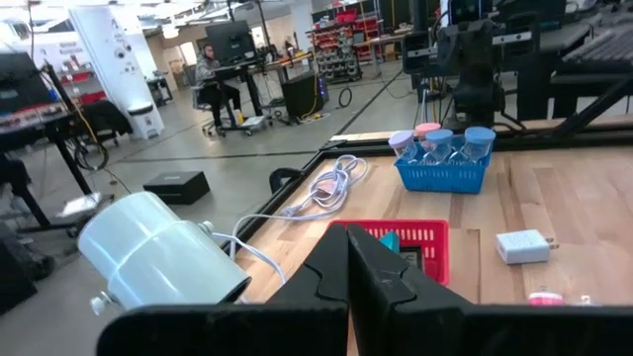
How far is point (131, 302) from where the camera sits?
294 millimetres

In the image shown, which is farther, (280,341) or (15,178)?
(15,178)

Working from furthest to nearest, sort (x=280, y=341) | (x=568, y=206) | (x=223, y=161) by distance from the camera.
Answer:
1. (x=223, y=161)
2. (x=568, y=206)
3. (x=280, y=341)

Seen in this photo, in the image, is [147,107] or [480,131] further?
[147,107]

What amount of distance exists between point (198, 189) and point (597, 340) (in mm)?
3109

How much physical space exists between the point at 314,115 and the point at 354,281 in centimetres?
456.5

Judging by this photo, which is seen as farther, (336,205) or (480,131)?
(336,205)

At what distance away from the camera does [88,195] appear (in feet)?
10.079

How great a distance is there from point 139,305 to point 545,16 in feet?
4.333

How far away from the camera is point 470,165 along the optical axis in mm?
513

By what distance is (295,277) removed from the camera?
0.227ft

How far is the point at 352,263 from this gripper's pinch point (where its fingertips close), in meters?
0.026

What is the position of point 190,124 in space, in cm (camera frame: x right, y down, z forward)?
(-217.0, -95.9, 537.2)

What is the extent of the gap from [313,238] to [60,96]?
12.240 feet

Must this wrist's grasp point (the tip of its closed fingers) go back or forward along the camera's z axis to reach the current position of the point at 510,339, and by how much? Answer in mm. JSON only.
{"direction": "back", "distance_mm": 73}

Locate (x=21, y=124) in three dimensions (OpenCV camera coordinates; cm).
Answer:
(-253.4, -48.5, 269.4)

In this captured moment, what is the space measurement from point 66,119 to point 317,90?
2885mm

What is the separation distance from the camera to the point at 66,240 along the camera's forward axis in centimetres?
264.4

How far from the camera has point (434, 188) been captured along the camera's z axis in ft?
1.845

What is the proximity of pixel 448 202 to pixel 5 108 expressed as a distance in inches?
142.54

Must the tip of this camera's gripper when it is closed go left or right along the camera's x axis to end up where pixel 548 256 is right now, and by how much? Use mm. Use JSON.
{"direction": "right", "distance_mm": 258}

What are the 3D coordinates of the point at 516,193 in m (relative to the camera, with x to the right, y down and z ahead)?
(0.316, 0.020, 0.509)

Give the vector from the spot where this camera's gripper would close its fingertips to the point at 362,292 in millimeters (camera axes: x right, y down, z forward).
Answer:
(1, 9, -28)

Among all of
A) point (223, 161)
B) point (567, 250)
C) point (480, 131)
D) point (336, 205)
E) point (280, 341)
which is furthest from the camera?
point (223, 161)

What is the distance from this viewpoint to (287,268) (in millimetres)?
463

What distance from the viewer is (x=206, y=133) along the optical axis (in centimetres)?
488.5

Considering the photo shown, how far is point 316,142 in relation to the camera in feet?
11.555
